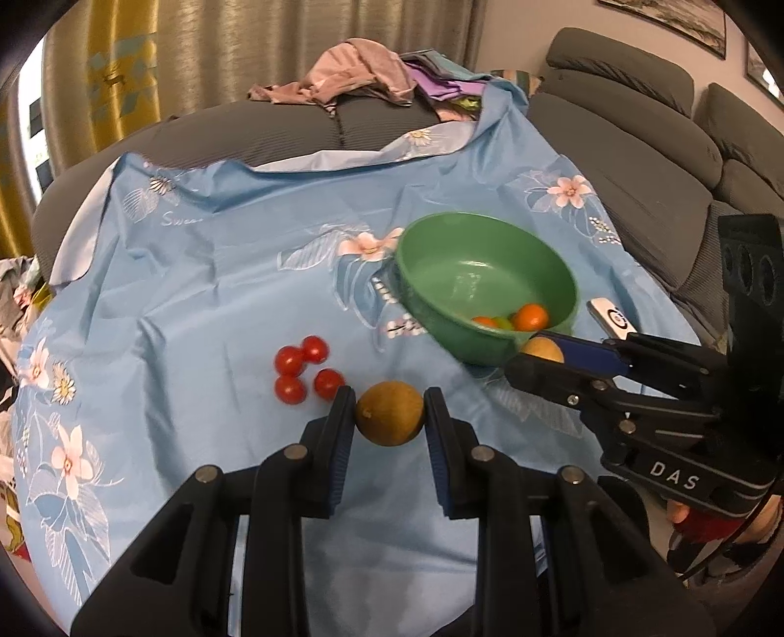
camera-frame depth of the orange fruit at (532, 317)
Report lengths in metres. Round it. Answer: Roughly 0.30 metres from the viewpoint.
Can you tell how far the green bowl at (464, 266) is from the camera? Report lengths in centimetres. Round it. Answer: Maybe 40 centimetres.
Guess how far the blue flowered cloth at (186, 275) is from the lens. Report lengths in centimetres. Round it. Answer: That's 32 centimetres.
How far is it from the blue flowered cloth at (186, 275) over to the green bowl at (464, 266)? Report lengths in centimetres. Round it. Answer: ~38 centimetres
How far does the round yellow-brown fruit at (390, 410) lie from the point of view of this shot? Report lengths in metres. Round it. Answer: 0.10 metres or so.
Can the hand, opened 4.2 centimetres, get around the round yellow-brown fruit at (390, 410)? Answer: Yes
